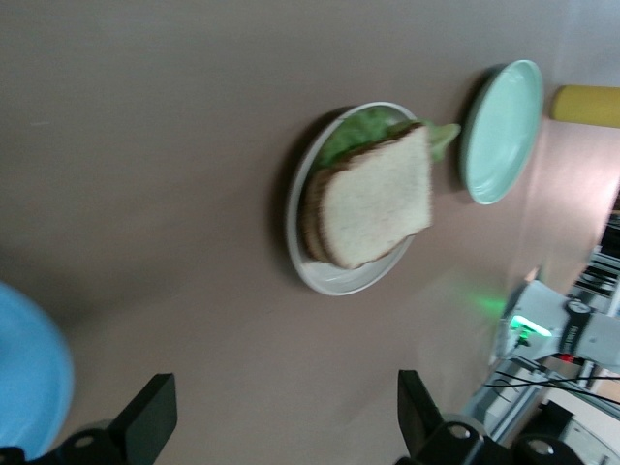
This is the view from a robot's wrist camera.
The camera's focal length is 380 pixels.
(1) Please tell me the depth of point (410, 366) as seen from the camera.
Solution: It's roughly 0.635 metres from the lens.
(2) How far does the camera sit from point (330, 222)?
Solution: Roughly 0.319 metres from the viewpoint.
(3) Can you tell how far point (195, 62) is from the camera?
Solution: It's about 0.251 metres away.
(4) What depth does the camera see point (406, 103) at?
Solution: The camera is 0.407 metres from point (406, 103).
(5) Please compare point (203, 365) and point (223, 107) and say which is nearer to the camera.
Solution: Point (223, 107) is the nearer one.
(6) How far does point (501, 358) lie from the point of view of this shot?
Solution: Around 0.968 metres.
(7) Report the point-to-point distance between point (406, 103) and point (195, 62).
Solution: approx 0.240 metres
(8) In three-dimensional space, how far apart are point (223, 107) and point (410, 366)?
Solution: I get 0.532 metres.
